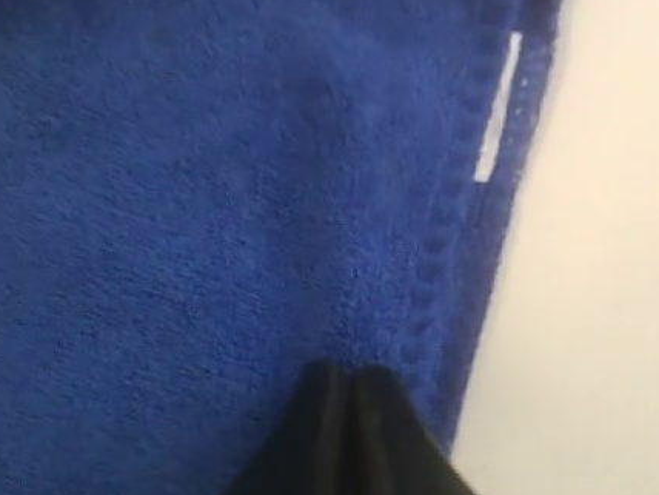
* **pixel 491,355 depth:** 12.7 centimetres.
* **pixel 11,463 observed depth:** 13.2 centimetres.
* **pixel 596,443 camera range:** 12.5 centimetres.
